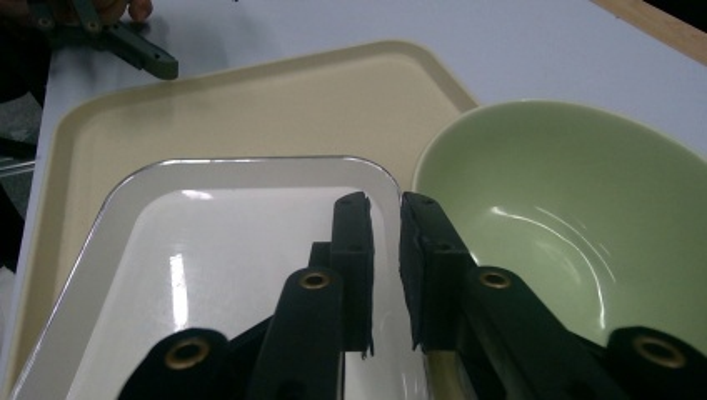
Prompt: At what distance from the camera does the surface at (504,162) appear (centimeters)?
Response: Approximately 18.3 cm

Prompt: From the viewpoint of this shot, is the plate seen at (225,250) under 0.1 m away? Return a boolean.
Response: False

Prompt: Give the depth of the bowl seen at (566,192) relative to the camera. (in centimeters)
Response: Approximately 18.4 cm

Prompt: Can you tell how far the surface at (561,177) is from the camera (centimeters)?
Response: Approximately 18.1 cm

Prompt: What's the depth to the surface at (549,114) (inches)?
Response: Approximately 6.5 in

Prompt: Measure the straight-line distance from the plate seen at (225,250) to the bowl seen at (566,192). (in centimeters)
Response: Approximately 17.7 cm

